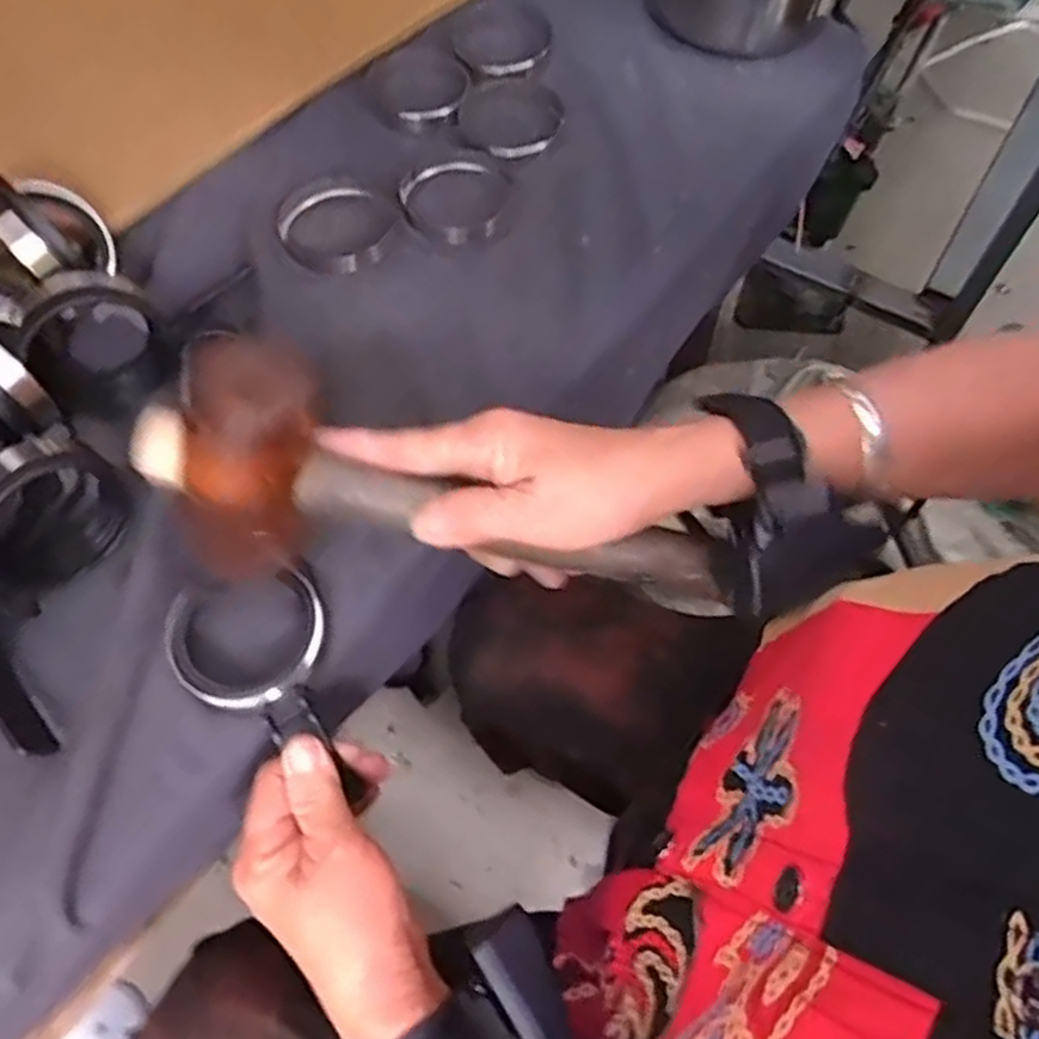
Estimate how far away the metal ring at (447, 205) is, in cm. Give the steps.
Endpoints: (398, 197), (509, 197)
True span ≈ 7.0 cm
Span in pixels = 509 - 398 = 111 px
Focal length ≈ 830 px
Distance = focal length · true span / span in pixels = 830 · 7.0 / 111 = 52.3 cm
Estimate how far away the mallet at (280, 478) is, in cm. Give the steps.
Endpoints: (182, 358), (727, 598)
True span ≈ 25.6 cm
Span in pixels = √((727 - 182)² + (598 - 358)²) = 596 px
Distance = focal length · true span / span in pixels = 830 · 25.6 / 596 = 35.7 cm
